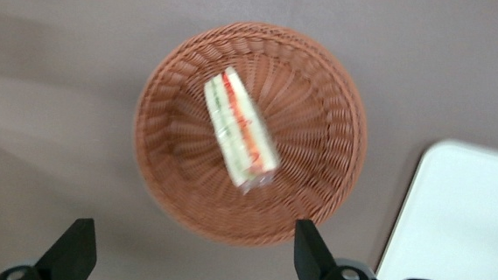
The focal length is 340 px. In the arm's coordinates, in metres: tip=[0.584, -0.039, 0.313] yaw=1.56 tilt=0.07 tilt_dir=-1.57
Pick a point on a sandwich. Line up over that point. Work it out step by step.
Sandwich: pixel (241, 131)
Spot straight below the gripper: (224, 127)
Offset right in the image ≈ 0.018 m
Offset up in the image ≈ -0.002 m
Image right, in the arm's axes = (cos(yaw), sin(yaw)) = (cos(1.56), sin(1.56)) = (0.011, 1.000)
Image up, in the arm's axes = (-sin(yaw), cos(yaw)) = (-1.000, 0.011)
Move = offset right × image right + offset up × image up = 0.018 × (0.011, 1.000) + (-0.002) × (-1.000, 0.011) = (0.002, 0.018) m
Goal = tip + move = (0.584, -0.039) + (0.002, 0.018) = (0.586, -0.021) m
Length of the move = √(0.002² + 0.018²) = 0.018 m
Lined up before the move (within 0.02 m)? 0.018 < 0.02, so yes
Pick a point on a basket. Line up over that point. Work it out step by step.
Basket: pixel (160, 121)
Spot straight below the gripper: (224, 127)
Offset right in the image ≈ -0.091 m
Offset up in the image ≈ -0.004 m
Image right, in the arm's axes = (cos(yaw), sin(yaw)) = (cos(1.56), sin(1.56)) = (0.011, 1.000)
Image up, in the arm's axes = (-sin(yaw), cos(yaw)) = (-1.000, 0.011)
Move = offset right × image right + offset up × image up = -0.091 × (0.011, 1.000) + (-0.004) × (-1.000, 0.011) = (0.003, -0.091) m
Goal = tip + move = (0.584, -0.039) + (0.003, -0.091) = (0.587, -0.130) m
Length of the move = √(0.003² + (-0.091)²) = 0.091 m
Lined up before the move (within 0.02 m)? 0.091 ≥ 0.02, so no
